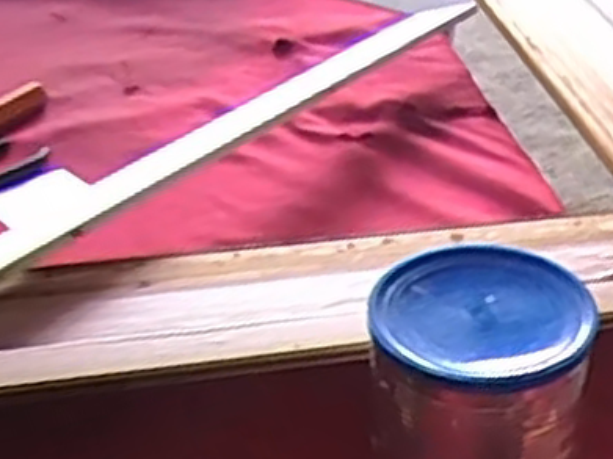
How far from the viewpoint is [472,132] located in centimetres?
88.4

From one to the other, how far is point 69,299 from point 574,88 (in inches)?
18.24

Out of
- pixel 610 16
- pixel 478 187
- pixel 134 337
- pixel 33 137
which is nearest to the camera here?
pixel 134 337

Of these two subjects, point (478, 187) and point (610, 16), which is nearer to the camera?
point (478, 187)

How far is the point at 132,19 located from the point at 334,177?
36.4 cm

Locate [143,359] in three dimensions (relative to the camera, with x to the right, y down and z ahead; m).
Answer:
(-0.081, 0.066, 0.564)

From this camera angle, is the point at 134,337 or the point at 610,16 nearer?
the point at 134,337

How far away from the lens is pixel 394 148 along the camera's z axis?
0.862m

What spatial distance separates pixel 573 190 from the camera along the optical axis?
8.147ft

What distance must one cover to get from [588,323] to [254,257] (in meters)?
0.257

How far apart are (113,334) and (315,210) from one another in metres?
0.240

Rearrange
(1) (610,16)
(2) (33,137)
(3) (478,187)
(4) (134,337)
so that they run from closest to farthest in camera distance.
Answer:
(4) (134,337), (3) (478,187), (2) (33,137), (1) (610,16)

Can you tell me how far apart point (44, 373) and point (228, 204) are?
0.268m

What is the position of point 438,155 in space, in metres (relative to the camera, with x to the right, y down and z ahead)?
(0.104, -0.058, 0.844)

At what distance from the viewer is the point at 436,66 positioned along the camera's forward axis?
1.003m

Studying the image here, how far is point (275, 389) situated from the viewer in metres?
0.555

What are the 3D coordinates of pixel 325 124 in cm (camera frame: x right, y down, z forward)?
(1.6, -8.6, 88.6)

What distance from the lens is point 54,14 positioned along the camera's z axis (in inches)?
44.49

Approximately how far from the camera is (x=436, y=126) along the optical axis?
0.879 metres

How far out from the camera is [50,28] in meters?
1.096

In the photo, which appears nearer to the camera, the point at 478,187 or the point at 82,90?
the point at 478,187

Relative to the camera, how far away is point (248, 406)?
1.816 ft

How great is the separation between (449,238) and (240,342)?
178 millimetres
